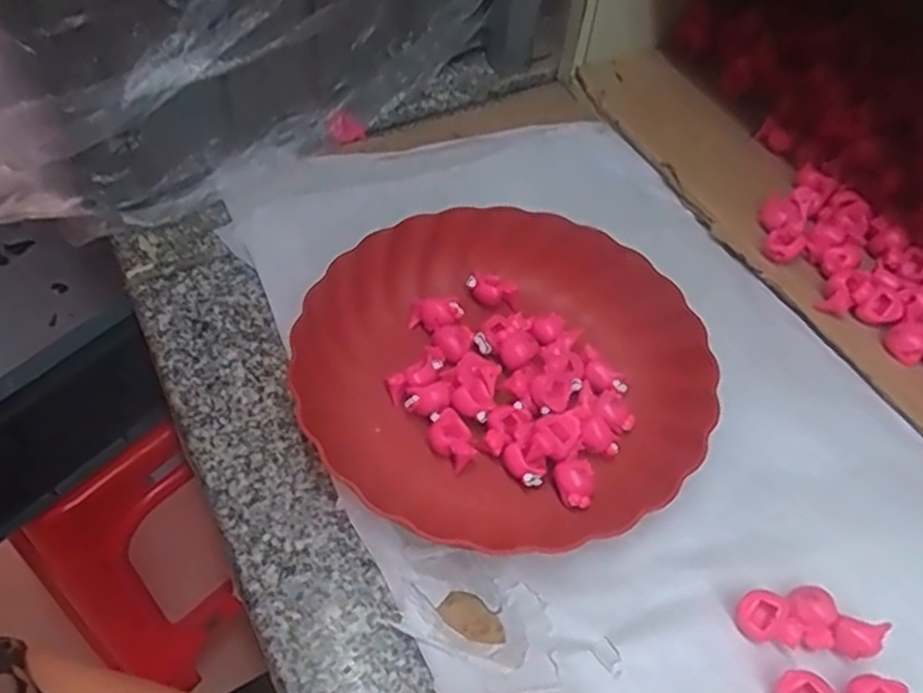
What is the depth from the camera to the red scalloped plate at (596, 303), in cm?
45.2
